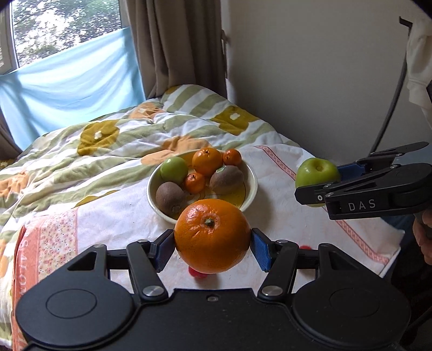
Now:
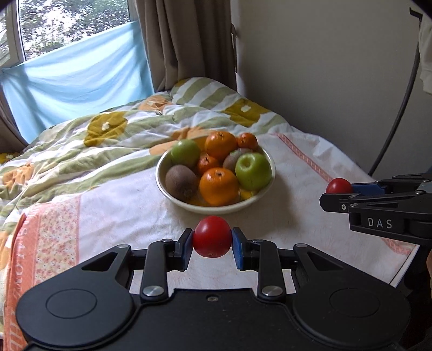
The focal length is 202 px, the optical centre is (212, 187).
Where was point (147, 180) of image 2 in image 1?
[139, 195]
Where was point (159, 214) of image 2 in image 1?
[151, 228]
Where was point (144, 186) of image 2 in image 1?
[136, 201]
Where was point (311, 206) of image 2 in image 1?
[292, 220]
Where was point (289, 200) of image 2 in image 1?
[271, 213]
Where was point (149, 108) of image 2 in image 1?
[141, 116]
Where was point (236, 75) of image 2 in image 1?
[227, 81]
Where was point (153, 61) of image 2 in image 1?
[144, 68]
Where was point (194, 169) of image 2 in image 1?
[182, 185]
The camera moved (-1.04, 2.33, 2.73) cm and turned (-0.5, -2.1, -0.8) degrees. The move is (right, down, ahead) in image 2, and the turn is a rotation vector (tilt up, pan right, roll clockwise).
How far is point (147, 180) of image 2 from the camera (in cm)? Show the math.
Match in image 1: (139, 195)
Lens distortion: too large to triangulate
Depth ~ 36.5 cm
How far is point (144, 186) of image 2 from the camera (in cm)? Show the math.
Match in image 1: (136, 201)
Lens distortion: too large to triangulate
Depth ~ 35.2 cm
